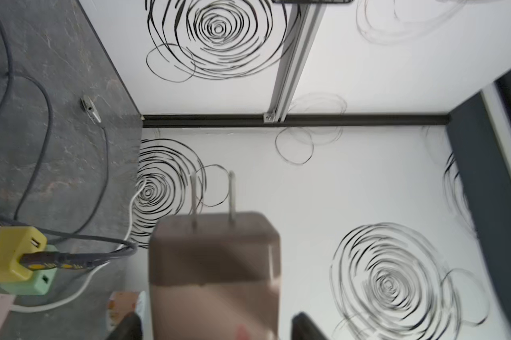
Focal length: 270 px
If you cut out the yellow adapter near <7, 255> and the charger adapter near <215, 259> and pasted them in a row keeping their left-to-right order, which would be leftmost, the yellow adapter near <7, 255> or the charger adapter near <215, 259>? The yellow adapter.
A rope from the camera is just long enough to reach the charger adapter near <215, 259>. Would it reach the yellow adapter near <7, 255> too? No.
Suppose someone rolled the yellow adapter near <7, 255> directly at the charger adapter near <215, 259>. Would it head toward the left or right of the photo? Right.
